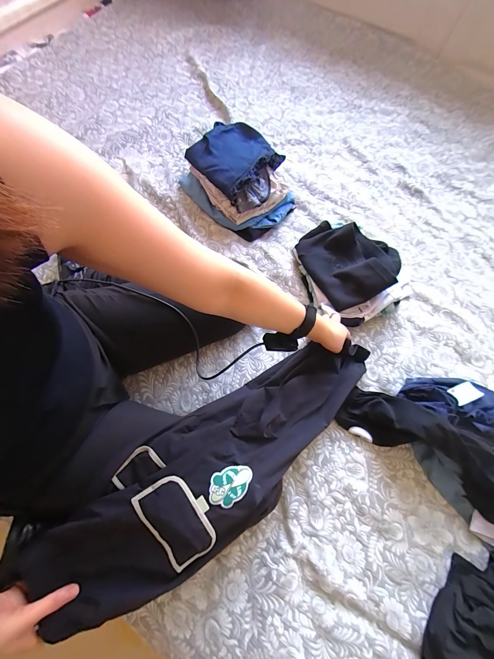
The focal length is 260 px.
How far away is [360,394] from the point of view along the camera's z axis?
54.8cm

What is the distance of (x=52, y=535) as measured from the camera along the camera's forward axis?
37.7cm

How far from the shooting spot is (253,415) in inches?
19.04

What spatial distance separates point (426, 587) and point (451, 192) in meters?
0.938

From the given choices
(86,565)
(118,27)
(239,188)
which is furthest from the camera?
(118,27)

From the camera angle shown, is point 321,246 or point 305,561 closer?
point 305,561

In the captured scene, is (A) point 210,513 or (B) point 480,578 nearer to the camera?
(A) point 210,513

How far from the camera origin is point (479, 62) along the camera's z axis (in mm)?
806

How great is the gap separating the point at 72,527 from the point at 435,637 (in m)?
0.583

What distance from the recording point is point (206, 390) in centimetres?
56.2

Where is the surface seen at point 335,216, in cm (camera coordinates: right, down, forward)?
(24.7, -31.5, 72.8)

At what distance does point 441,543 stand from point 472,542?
5.6 cm

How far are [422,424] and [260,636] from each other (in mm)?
440

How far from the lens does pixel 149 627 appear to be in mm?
431

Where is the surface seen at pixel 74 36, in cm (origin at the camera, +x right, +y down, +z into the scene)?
(-58.4, -99.4, 88.3)

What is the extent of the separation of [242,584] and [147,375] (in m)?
0.423

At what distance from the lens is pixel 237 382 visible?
1.857 ft

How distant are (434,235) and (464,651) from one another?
82.7 centimetres

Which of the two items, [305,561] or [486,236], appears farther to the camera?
[486,236]

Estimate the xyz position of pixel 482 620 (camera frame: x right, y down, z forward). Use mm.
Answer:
(367, 454, 407)

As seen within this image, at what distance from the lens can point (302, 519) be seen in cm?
49.0

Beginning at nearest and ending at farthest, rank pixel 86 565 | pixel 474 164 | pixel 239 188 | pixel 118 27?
pixel 86 565
pixel 239 188
pixel 474 164
pixel 118 27

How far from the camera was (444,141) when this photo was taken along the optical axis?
0.821 m
